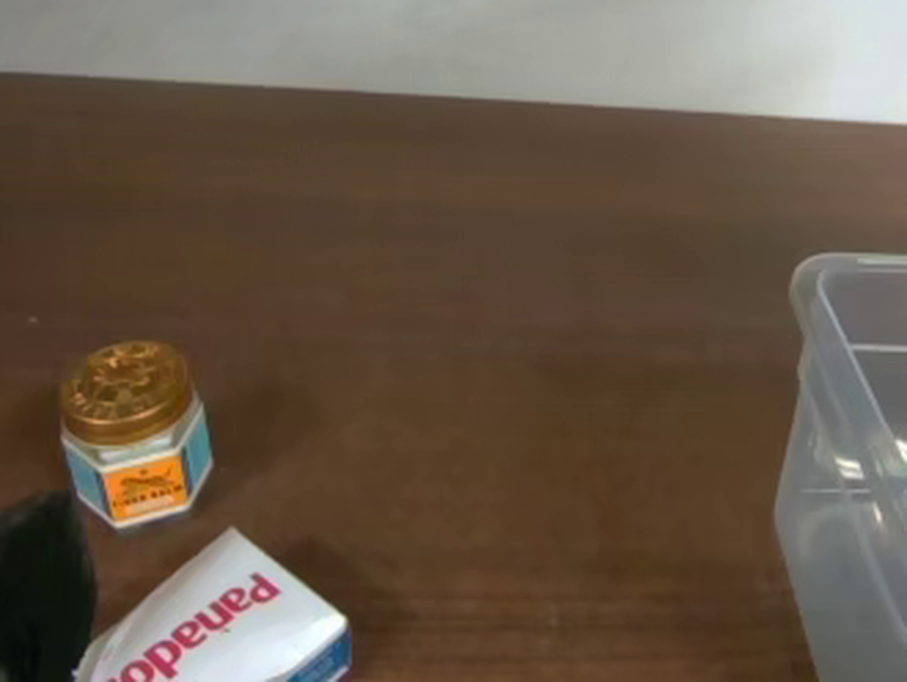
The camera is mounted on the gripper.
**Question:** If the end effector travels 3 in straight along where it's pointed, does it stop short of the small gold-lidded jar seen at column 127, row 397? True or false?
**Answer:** true

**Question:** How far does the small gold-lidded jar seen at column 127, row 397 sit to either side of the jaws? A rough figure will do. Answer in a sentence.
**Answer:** To be in line with the small gold-lidded jar seen at column 127, row 397, the fingertips should slide 5 in left.

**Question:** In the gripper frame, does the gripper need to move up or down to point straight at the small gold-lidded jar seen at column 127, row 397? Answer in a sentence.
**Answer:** To aim directly at the small gold-lidded jar seen at column 127, row 397, the end effector must shift, in its own frame, down.

